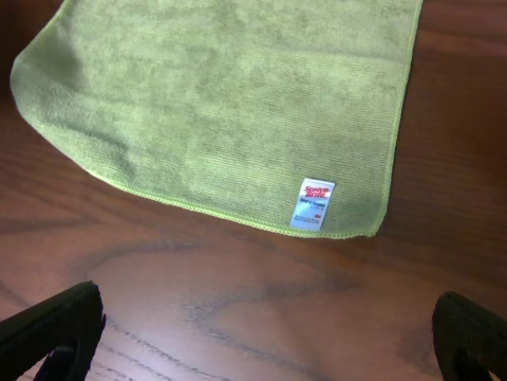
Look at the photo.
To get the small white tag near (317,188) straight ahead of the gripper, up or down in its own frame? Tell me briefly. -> It's down in the gripper's frame.
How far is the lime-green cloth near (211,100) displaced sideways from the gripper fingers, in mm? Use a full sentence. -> To be in line with the lime-green cloth near (211,100), the fingertips should slide 44 millimeters to the left.
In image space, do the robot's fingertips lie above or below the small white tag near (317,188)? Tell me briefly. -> The robot's fingertips appear below the small white tag near (317,188) in the image.
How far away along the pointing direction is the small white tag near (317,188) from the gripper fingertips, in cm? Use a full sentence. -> Depth-wise, along the approach, the small white tag near (317,188) lies in front of the fingers by 14.4 centimeters.
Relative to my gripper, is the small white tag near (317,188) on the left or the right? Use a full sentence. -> To line up with the small white tag near (317,188), the gripper must shift right.
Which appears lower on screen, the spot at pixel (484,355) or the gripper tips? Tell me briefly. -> The spot at pixel (484,355) is lower in the shot.
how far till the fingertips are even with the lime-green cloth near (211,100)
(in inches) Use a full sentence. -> Counting only the direction the gripper points, the lime-green cloth near (211,100) is ahead of the jaw tips by 7.8 inches.
